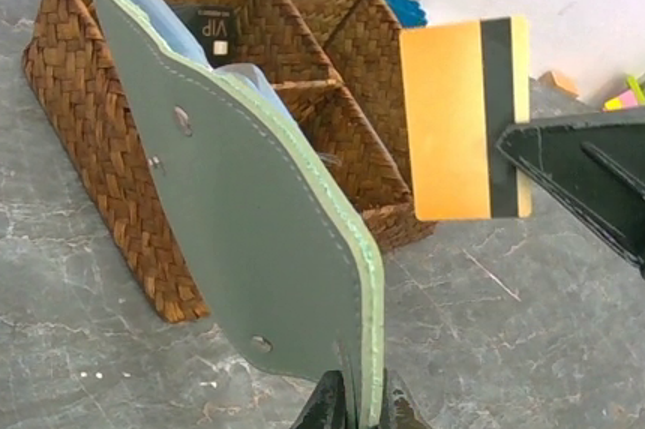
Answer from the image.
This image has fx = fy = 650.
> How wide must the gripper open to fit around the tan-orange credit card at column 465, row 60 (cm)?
roughly 5.3cm
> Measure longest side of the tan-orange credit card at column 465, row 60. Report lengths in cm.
roughly 8.5cm
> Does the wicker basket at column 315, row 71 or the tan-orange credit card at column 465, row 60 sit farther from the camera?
the wicker basket
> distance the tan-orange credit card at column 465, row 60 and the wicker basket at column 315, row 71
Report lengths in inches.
roughly 7.0in
